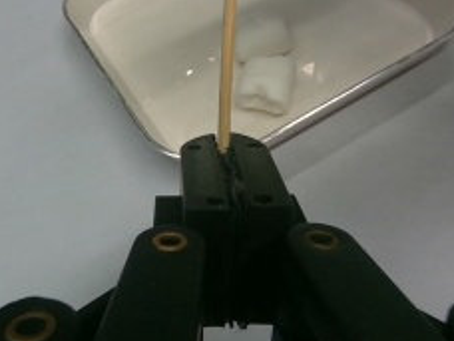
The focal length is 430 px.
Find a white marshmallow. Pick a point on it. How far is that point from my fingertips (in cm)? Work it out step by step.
Where the fingertips would meet: pixel (216, 186), depth ≈ 11.4 cm
White marshmallow: pixel (265, 84), depth ≈ 17.8 cm
Forward = object depth - fingertip depth = 17.8 - 11.4 = 6.4 cm
Right of the fingertips ≈ 2.6 cm
Down from the fingertips ≈ -3.8 cm
Distance = sqrt(forward^2 + right^2 + down^2) = sqrt(6.4^2 + 2.6^2 + (-3.8)^2) = 7.9 cm
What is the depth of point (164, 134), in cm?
19.0
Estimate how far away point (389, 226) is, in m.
0.15
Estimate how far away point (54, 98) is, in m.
0.22
